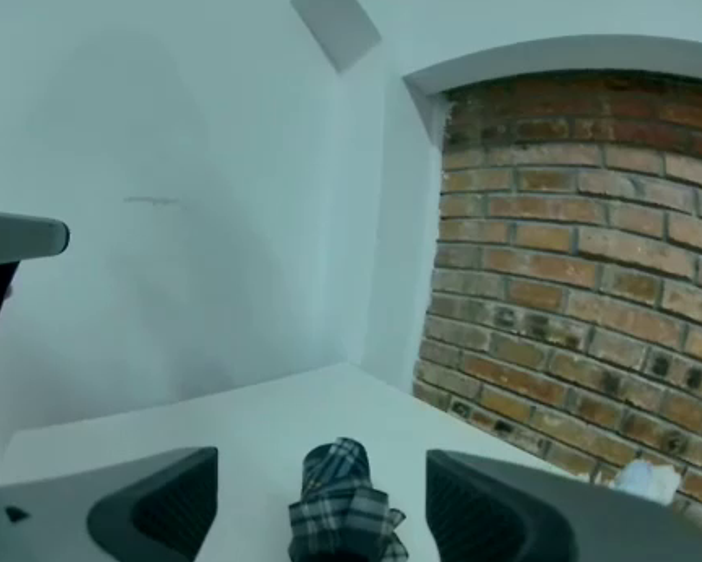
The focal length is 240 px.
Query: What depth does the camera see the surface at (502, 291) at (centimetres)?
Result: ~49.9 cm
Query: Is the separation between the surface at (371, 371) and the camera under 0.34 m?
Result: No
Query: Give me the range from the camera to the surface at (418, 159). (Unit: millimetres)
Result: ~562 mm
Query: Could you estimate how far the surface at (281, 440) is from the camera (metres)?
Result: ~0.250 m
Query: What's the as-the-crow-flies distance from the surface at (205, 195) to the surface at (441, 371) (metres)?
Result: ~0.644 m
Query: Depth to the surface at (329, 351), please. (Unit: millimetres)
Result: ~560 mm
